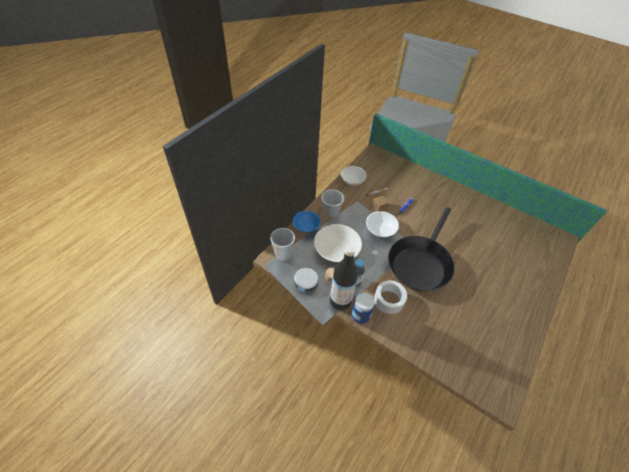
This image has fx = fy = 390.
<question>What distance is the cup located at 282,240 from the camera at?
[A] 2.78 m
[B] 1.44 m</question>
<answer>[B] 1.44 m</answer>
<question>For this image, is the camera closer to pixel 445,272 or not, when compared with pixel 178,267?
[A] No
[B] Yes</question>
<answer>[B] Yes</answer>
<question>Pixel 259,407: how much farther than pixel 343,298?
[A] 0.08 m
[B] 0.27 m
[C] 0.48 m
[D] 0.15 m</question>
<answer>[C] 0.48 m</answer>
